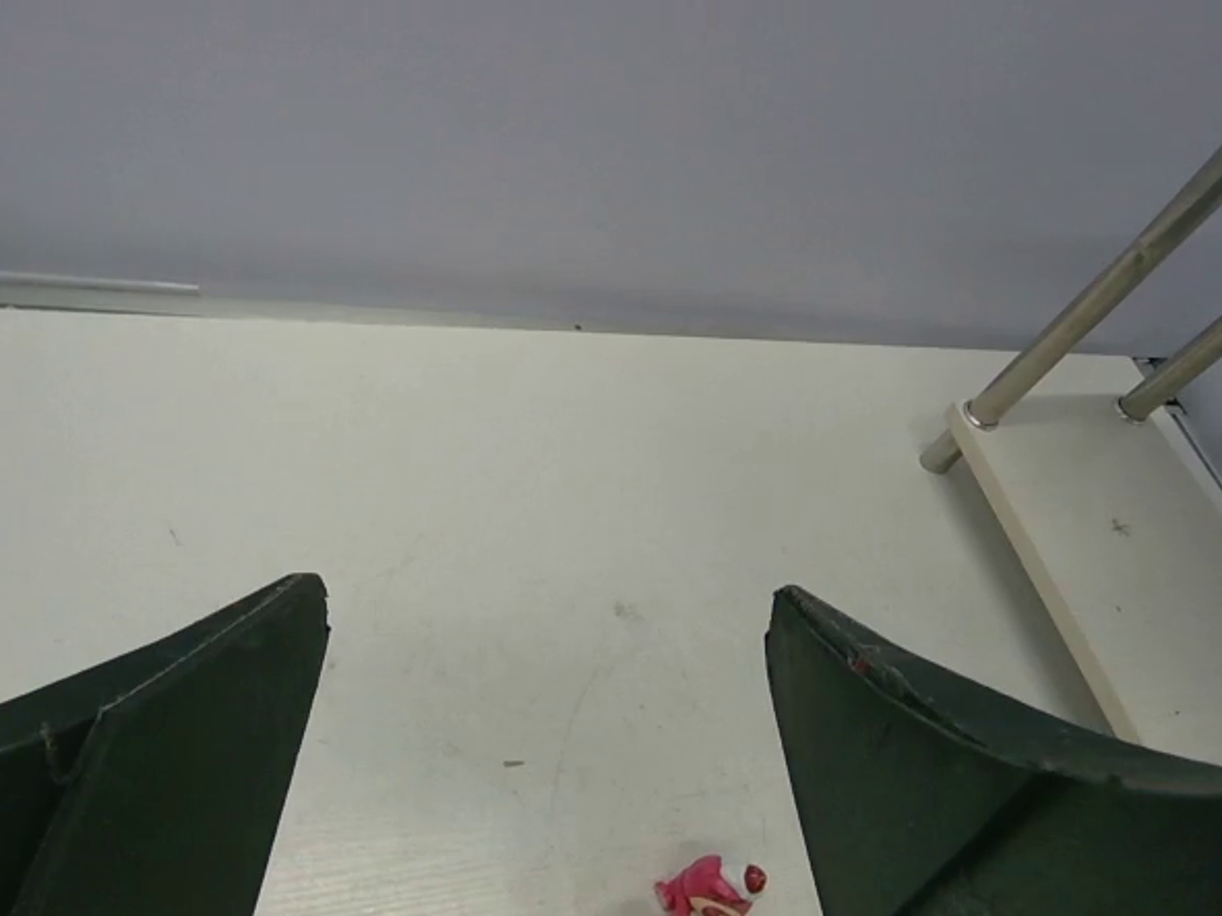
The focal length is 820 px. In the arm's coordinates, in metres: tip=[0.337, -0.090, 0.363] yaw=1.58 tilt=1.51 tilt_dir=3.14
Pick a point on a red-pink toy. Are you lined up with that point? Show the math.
Red-pink toy: pixel (710, 894)
Going straight down, the gripper lands at: (412, 914)
Gap right in the picture: about 0.148 m
Gap up in the picture: about 0.009 m
Picture right, in the arm's axes = (cos(yaw), sin(yaw)) = (cos(1.58), sin(1.58)) = (-0.009, 1.000)
Picture up, in the arm's axes = (-sin(yaw), cos(yaw)) = (-1.000, -0.009)
Move = gap right * picture right + gap up * picture up = 0.148 * (-0.009, 1.000) + 0.009 * (-1.000, -0.009) = (-0.010, 0.148) m
Target = tip + move = (0.337, -0.090) + (-0.010, 0.148) = (0.327, 0.058) m
Length of the move = sqrt((-0.010)^2 + 0.148^2) = 0.148 m
Lined up (within 0.02 m)? 0.148 >= 0.02, so no
